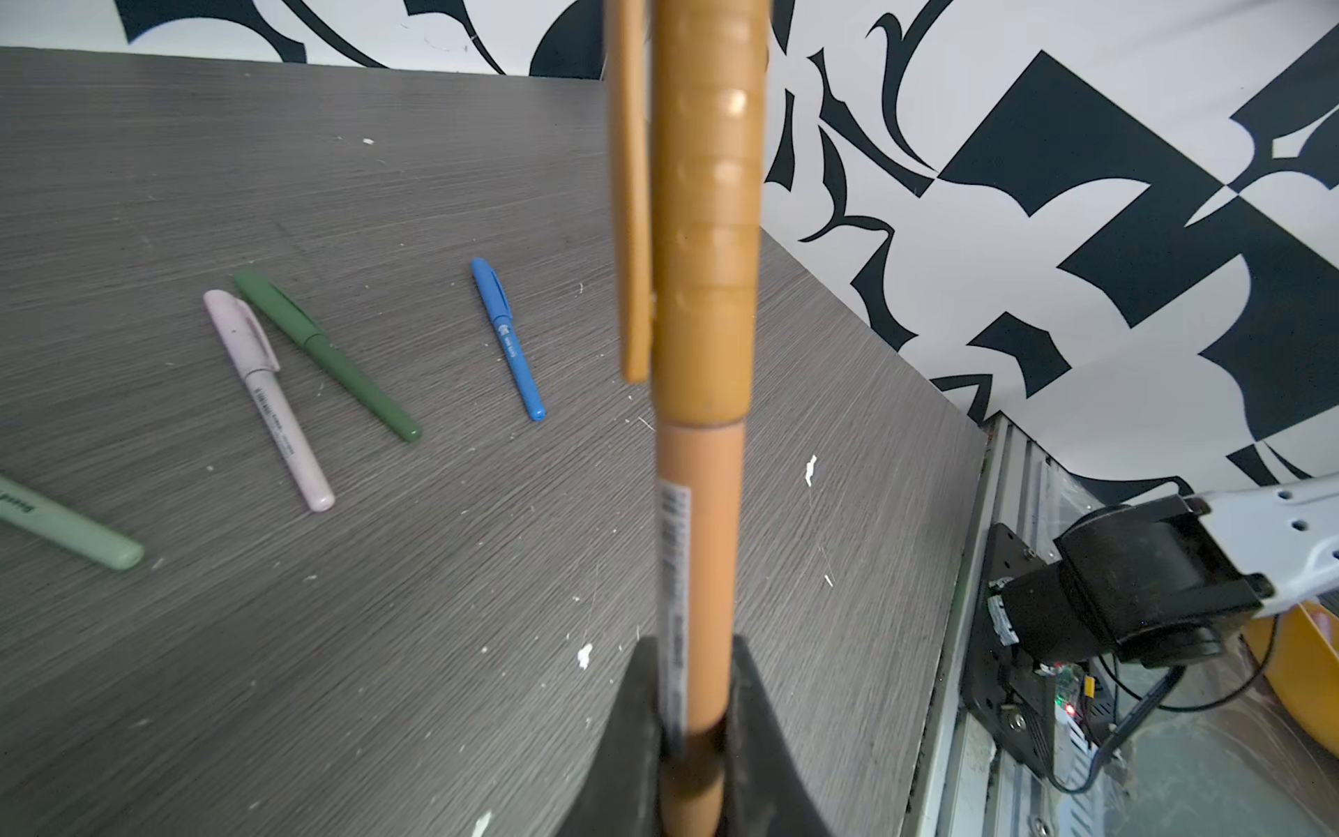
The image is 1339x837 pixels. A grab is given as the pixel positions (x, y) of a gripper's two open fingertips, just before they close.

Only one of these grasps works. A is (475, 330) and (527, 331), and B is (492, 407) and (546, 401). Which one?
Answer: A

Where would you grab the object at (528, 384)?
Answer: [[481, 340], [527, 336]]

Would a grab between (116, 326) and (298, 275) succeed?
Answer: No

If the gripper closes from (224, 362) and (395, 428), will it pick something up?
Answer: No

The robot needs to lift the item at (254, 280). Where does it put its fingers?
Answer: [[223, 412], [361, 355]]

